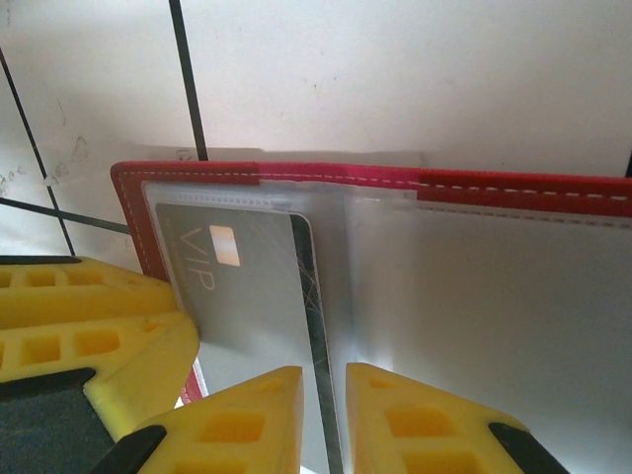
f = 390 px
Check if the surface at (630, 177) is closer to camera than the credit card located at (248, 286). yep
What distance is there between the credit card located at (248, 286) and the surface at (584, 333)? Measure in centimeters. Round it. about 8 centimetres
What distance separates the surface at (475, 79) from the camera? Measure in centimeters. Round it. about 7 centimetres
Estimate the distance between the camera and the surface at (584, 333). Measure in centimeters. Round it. about 7 centimetres
